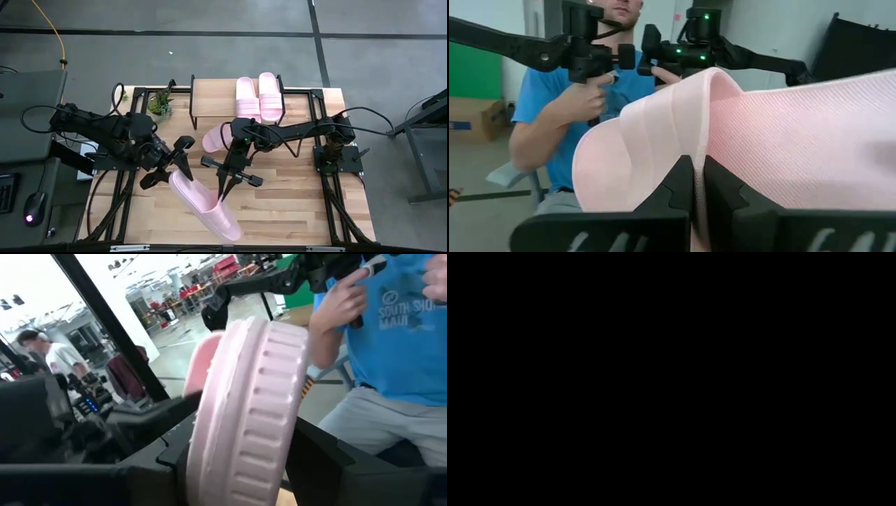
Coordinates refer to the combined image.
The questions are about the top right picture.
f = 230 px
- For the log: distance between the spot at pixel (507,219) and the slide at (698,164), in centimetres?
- About 199.8 cm apart.
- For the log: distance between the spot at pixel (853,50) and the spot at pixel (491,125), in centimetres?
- About 387.5 cm apart.
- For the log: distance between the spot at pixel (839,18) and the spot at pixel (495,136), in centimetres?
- About 388.9 cm apart.
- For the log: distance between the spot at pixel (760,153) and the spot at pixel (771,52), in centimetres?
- About 309.2 cm apart.
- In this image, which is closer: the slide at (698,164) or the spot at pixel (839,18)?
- The slide at (698,164) is in front.
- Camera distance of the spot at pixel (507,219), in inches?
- It's about 61.6 in away.
